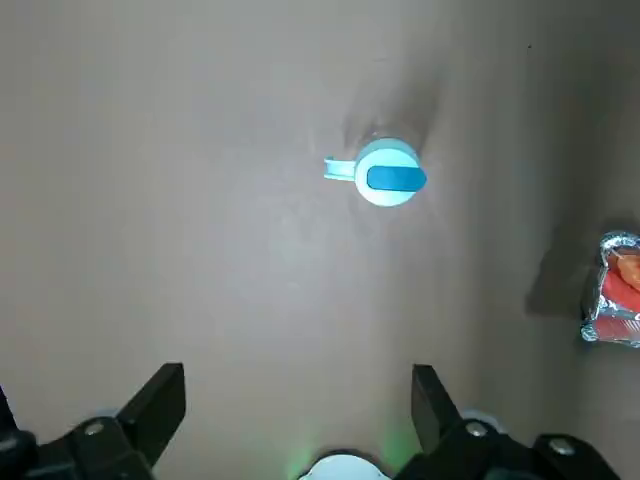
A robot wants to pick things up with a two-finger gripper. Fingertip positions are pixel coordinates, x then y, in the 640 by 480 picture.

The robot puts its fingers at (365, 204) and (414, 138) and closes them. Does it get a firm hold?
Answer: Yes

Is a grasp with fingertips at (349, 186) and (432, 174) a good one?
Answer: Yes

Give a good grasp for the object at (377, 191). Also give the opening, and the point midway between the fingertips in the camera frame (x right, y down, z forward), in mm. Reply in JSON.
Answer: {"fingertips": [[347, 186], [428, 156]], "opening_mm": 83, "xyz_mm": [65, -73, 381]}

